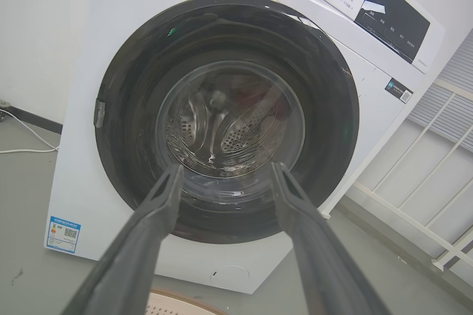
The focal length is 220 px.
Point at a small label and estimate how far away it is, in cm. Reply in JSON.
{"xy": [64, 229], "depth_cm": 52.0}
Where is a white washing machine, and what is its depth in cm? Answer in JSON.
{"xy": [225, 86], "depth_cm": 43.8}
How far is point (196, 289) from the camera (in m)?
0.664
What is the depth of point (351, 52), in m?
0.400
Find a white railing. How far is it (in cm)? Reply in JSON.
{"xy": [454, 247], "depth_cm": 151.8}
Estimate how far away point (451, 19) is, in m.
0.425
